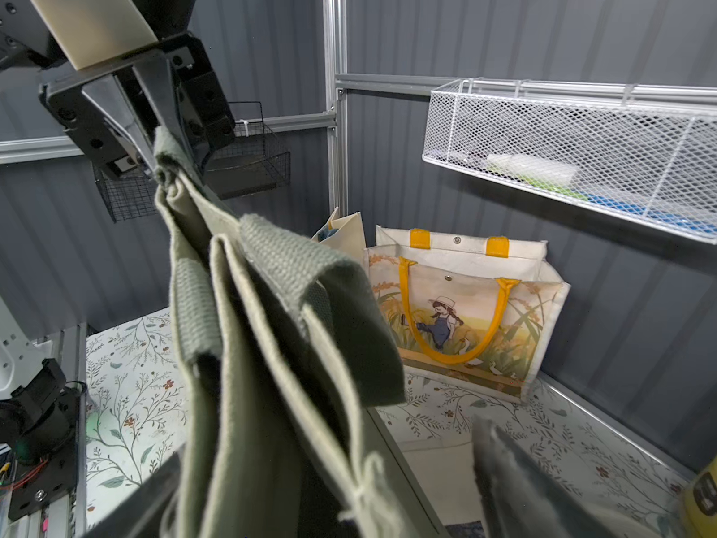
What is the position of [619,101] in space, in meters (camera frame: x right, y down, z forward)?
(0.340, -0.204, 0.395)

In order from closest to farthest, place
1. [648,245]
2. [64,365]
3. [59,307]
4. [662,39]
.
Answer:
[662,39] → [648,245] → [64,365] → [59,307]

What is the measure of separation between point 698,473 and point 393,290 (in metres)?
0.517

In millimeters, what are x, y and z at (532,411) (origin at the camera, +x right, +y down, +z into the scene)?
(303, 232, 535)

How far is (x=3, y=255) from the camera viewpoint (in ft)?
1.887

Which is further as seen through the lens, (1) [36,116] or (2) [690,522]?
(1) [36,116]

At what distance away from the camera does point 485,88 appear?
522 millimetres

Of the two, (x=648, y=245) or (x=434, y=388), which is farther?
(x=434, y=388)

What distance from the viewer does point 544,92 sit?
0.456 m

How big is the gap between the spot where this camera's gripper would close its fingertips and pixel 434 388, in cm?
52.0

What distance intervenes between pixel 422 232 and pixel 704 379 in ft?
1.461

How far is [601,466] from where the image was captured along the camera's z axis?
0.465 m

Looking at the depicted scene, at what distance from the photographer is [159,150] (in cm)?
13.5

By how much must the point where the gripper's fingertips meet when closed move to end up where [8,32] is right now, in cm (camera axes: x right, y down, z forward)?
(-22.0, -18.8, 8.7)

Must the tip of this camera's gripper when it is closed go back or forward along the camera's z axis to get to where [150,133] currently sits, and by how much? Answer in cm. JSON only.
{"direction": "forward", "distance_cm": 7.7}

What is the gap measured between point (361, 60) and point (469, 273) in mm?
577

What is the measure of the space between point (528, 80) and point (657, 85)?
16.1 centimetres

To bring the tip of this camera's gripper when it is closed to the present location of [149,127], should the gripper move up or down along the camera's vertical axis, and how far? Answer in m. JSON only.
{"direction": "up", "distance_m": 0.127}

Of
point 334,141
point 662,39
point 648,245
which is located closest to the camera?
point 662,39

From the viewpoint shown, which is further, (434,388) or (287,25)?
(287,25)

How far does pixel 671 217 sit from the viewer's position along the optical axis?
1.064ft

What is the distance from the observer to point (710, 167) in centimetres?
29.6

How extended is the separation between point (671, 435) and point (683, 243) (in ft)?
0.957

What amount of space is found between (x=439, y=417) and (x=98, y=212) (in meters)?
0.793

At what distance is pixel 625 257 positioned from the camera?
0.459m

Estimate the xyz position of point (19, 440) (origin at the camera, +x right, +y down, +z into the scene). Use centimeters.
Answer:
(-48.4, 22.9, 42.4)

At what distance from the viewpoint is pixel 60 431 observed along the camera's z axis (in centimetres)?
47.3
